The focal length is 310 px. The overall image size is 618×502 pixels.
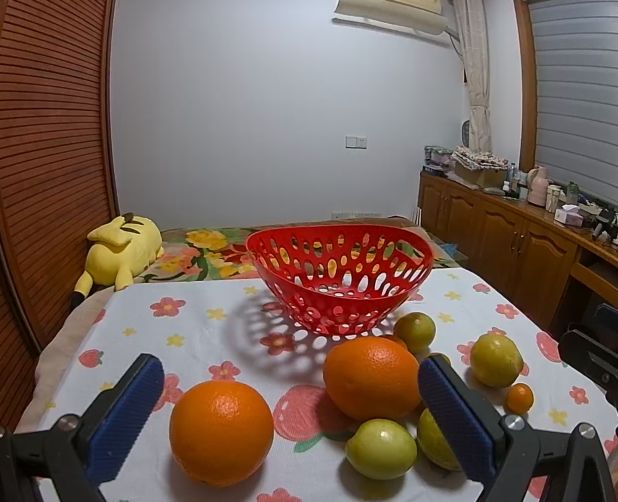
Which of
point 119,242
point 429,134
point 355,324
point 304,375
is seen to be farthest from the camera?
point 429,134

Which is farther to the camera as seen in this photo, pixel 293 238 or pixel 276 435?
pixel 293 238

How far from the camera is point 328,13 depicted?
5.787ft

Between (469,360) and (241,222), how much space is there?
6.977 feet

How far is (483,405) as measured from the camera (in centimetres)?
7.1

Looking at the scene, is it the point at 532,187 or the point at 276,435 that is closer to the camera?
the point at 276,435

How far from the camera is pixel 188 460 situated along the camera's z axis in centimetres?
15.5

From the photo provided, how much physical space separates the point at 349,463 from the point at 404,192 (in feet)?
8.08

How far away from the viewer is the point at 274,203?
7.459 feet

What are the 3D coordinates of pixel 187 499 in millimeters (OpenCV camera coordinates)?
(-92, 191, 162)

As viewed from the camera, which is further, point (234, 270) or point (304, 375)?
point (234, 270)

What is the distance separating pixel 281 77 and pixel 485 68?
1.56 meters

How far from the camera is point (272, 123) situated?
2042 millimetres

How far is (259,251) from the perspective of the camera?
41.5cm

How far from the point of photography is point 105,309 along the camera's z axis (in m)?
0.39

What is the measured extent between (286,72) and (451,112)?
1.42 meters

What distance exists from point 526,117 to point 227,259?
6.951 ft

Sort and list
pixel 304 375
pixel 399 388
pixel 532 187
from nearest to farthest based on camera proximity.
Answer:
1. pixel 399 388
2. pixel 304 375
3. pixel 532 187

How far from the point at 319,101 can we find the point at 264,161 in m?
0.61

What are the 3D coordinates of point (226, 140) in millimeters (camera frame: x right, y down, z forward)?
(-577, -799, 2019)

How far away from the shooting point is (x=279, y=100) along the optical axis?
198.4cm

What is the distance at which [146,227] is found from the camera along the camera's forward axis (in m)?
1.10

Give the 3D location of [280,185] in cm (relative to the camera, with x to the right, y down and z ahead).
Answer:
(-20.9, -48.9, 223.4)
